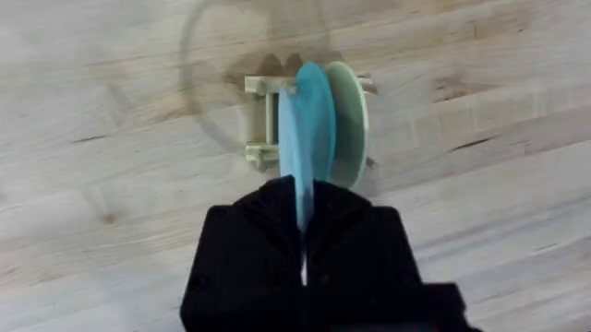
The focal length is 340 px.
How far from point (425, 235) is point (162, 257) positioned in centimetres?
30.9

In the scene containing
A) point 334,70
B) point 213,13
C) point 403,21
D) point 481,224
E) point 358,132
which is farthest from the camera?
point 481,224

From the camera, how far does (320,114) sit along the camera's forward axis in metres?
0.245

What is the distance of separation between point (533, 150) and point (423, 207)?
0.492ft

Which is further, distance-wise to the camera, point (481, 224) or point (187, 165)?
point (481, 224)

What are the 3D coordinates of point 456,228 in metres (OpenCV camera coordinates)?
(0.195, 0.084, 0.420)

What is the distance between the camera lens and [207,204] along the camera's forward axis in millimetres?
361

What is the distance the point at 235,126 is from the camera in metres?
0.343

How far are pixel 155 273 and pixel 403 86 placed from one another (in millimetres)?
339

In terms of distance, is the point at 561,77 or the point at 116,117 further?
the point at 561,77

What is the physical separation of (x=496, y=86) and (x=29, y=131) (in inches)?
18.84

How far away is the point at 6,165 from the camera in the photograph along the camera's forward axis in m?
0.320

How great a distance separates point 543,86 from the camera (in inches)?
15.13

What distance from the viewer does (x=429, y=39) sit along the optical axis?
1.146 ft

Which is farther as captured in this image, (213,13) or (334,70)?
(213,13)

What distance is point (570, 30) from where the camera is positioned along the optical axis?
0.371m

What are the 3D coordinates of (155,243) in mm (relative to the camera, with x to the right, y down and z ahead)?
(-155, 90, 364)

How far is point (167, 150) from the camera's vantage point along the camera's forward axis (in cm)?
33.9

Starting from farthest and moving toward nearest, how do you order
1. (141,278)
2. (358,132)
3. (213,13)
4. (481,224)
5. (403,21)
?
(481,224) > (141,278) > (403,21) > (213,13) > (358,132)

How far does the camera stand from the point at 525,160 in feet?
1.338

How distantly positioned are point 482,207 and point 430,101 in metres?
0.156

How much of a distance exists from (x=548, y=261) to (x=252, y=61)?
47.1 centimetres

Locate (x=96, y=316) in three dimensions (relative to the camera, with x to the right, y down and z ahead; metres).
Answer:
(-0.227, 0.175, 0.377)
